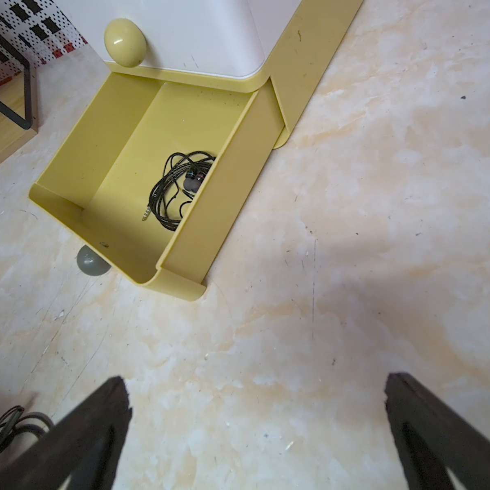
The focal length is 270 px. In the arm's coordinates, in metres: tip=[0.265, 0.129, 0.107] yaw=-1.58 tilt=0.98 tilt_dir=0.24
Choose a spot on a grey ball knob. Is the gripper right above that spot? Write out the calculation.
Grey ball knob: at (93, 266)
Where the gripper would land: (309, 394)
Error right in the image ≈ -0.176 m
Error up in the image ≈ 0.092 m
Image right, in the arm's axes = (cos(yaw), sin(yaw)) = (cos(-1.58), sin(-1.58)) = (-0.009, -1.000)
Image up, in the arm's axes = (-sin(yaw), cos(yaw)) = (1.000, -0.009)
Move = error right * image right + error up * image up = -0.176 * (-0.009, -1.000) + 0.092 * (1.000, -0.009) = (0.094, 0.175) m
Goal = tip + move = (0.265, 0.129) + (0.094, 0.175) = (0.359, 0.304) m
Distance to move = sqrt(0.094^2 + 0.175^2) = 0.199 m
Lined up (within 0.02 m)? 0.199 >= 0.02, so no
